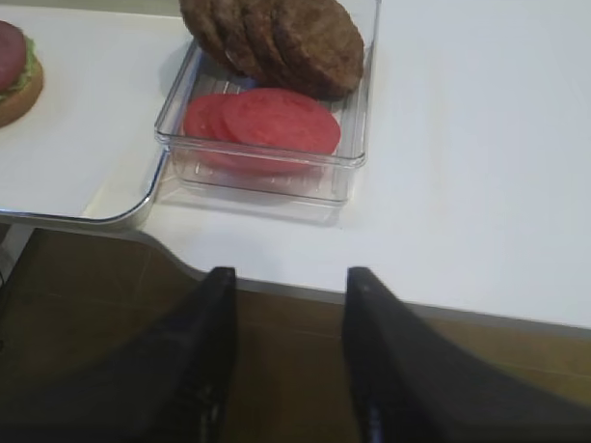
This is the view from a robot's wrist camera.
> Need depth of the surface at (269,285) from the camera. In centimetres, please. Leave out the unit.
29.0
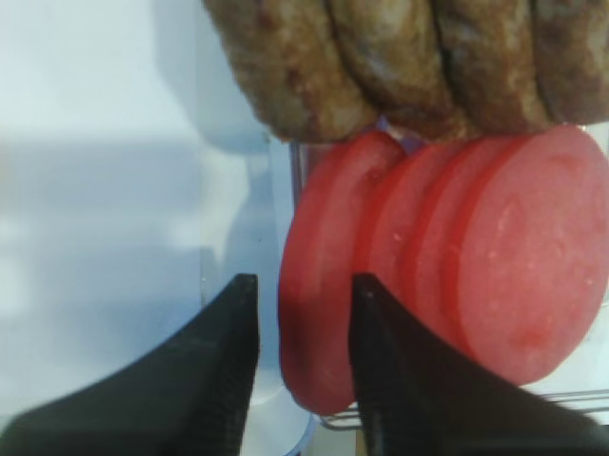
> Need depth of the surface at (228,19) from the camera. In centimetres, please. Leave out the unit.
8.0
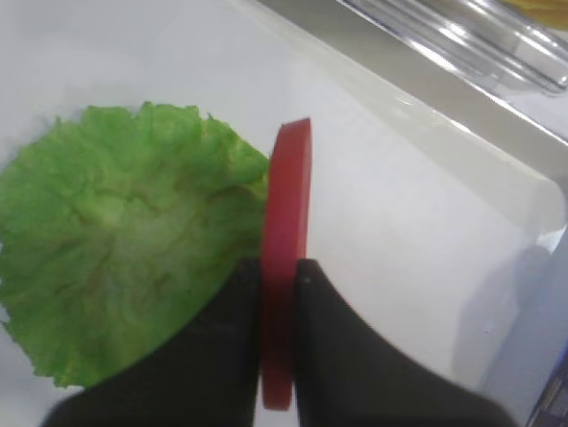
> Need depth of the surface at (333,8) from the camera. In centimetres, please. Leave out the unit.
19.1
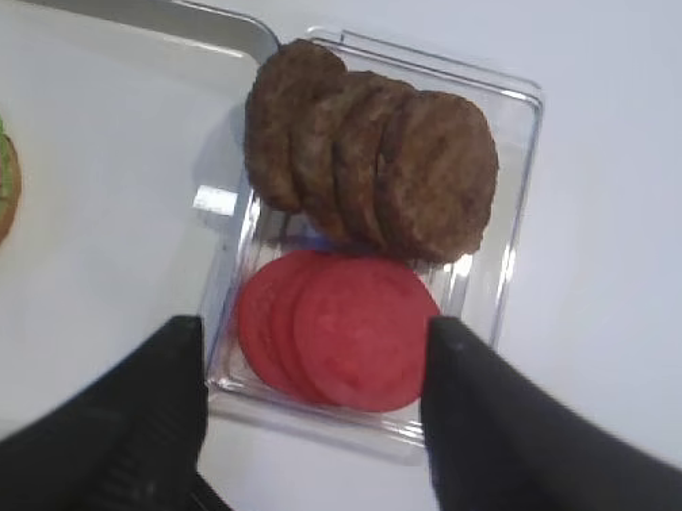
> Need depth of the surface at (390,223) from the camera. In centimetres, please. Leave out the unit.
31.9
